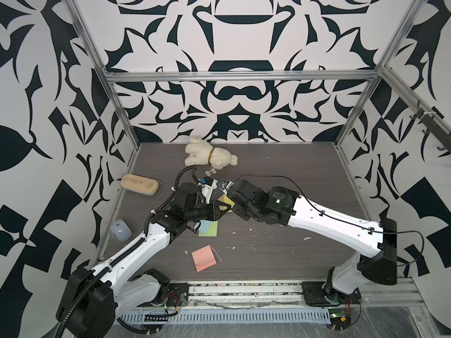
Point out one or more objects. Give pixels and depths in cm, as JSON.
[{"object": "beige oval sponge", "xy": [146, 185], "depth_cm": 99.0}, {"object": "cream plush teddy bear", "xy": [198, 151], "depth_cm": 105.3}]
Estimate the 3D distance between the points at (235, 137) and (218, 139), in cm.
10.5
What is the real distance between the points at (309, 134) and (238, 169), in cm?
47.2
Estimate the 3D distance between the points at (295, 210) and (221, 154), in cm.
62.0
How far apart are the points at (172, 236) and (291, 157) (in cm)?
81.8
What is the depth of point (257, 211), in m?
0.52
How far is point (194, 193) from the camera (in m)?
0.62
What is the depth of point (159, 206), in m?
0.63
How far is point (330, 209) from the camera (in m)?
0.47
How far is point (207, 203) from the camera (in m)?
0.71
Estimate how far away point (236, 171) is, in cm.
110.6
